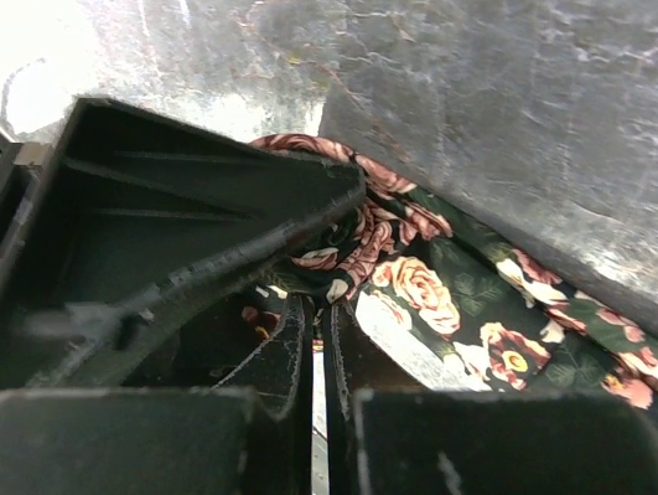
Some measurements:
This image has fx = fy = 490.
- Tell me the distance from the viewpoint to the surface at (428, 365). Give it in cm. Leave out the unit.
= 18.5
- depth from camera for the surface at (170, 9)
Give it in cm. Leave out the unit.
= 17.4
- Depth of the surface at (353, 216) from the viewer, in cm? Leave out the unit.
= 15.7
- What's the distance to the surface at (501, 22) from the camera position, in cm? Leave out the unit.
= 9.9
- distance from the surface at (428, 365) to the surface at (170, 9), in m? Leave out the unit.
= 0.163
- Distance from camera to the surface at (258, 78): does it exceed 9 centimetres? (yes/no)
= Yes.
